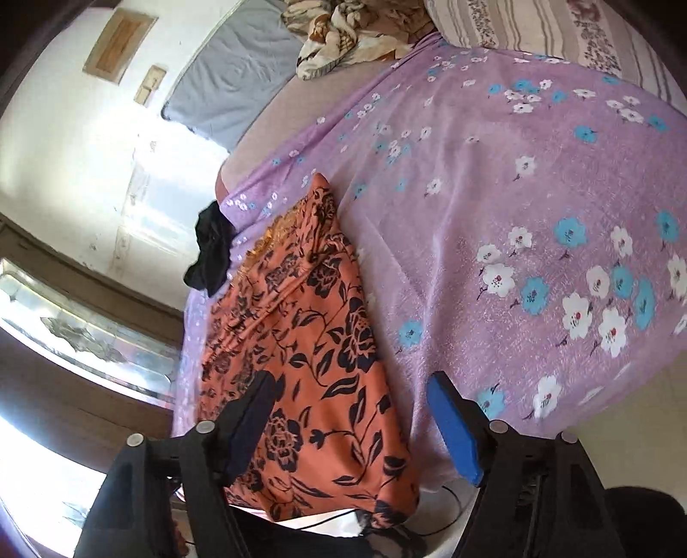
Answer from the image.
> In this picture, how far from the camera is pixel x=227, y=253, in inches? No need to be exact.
30 in.
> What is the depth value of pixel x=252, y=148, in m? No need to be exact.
0.64 m.
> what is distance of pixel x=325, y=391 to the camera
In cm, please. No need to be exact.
23 cm.
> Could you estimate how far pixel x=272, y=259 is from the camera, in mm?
433 mm.
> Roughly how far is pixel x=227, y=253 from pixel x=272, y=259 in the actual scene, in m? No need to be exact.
0.42 m.
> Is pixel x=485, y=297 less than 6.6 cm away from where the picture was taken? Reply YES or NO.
NO.
